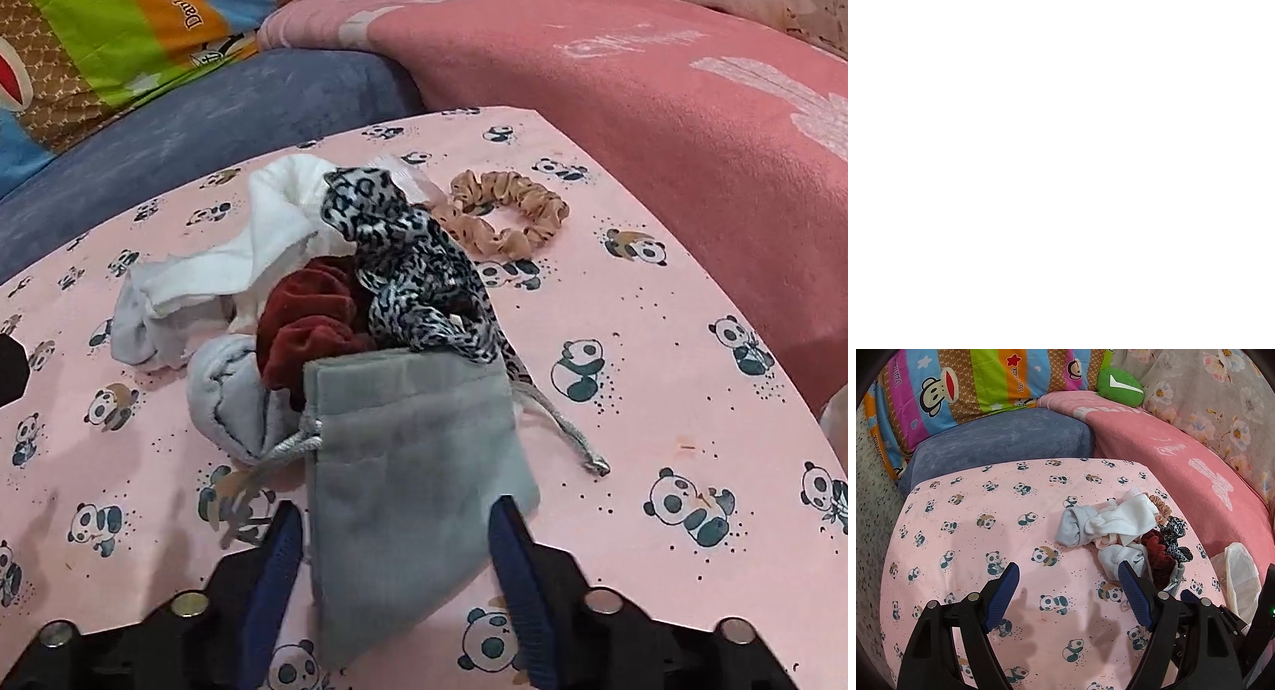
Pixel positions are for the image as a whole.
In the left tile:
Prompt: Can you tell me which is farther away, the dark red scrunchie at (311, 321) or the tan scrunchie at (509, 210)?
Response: The tan scrunchie, it's more distant.

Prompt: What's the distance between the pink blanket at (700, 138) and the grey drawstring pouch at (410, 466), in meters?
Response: Around 0.336 m, point to point.

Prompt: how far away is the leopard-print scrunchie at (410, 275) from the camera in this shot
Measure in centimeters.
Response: I'd estimate 13.3 cm.

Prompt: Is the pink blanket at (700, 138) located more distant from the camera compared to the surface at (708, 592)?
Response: yes

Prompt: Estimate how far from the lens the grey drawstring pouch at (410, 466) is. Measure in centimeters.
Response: That's 11.8 cm.

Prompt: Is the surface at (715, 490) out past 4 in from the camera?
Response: yes

